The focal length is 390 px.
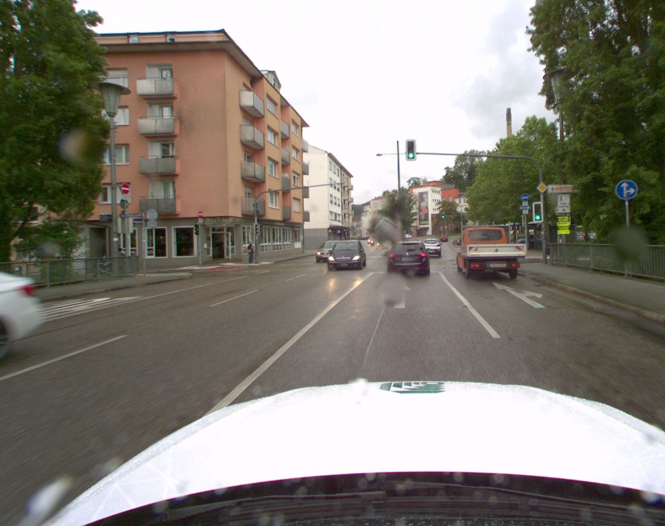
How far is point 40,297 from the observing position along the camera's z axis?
676 centimetres

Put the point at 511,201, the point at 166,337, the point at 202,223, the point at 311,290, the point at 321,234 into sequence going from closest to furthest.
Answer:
the point at 166,337 < the point at 311,290 < the point at 202,223 < the point at 511,201 < the point at 321,234

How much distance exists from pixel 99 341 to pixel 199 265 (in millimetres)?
25759

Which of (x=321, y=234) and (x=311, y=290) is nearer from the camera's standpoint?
(x=311, y=290)

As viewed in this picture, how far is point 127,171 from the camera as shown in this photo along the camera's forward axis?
3233 cm

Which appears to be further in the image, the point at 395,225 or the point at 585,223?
the point at 395,225

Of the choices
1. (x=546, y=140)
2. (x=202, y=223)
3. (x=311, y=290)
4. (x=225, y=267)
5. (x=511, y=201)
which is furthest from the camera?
(x=511, y=201)

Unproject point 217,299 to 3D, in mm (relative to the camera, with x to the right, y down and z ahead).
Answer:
(-2947, 934, 11460)

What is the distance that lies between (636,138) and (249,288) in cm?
1709

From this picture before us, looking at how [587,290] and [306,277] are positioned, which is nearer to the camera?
[587,290]

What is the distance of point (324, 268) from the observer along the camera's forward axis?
23.4 metres

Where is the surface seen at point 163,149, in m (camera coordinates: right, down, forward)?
(-12.93, -8.94, 33.50)

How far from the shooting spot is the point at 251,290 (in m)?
13.3

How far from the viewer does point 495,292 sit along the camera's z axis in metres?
9.94

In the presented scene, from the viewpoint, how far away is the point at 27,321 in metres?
6.59

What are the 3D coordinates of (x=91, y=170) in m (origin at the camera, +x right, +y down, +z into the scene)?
(-11.64, -4.65, 21.88)

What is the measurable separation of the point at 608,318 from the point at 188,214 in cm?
2988

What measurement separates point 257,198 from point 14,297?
30544mm

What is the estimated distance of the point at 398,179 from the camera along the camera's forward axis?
134 feet

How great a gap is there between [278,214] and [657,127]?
31.9m

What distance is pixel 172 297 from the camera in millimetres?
12925

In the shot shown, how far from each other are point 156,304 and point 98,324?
2.67 m

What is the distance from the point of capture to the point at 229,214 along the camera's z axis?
31.4 m
